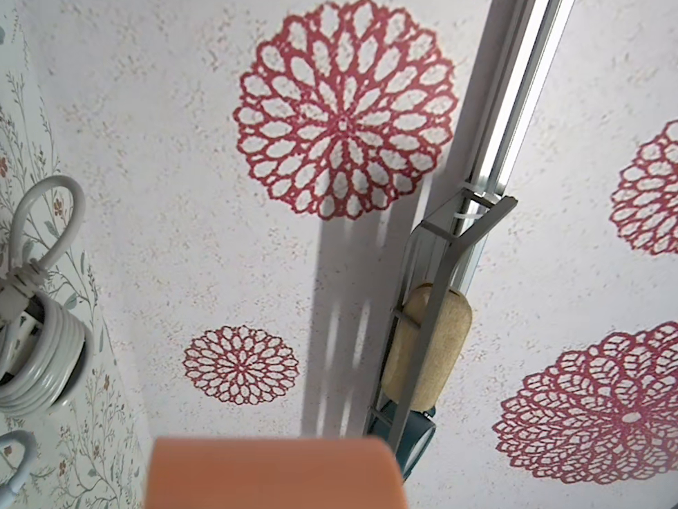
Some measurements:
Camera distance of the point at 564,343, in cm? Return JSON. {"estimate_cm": 66.3}
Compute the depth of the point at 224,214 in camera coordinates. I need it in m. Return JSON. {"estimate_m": 0.500}
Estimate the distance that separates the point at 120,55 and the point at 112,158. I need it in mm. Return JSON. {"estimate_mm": 99}
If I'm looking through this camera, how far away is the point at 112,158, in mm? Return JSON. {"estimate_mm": 428}
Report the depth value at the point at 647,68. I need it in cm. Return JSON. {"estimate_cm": 44.9}
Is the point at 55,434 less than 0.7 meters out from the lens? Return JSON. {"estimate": true}
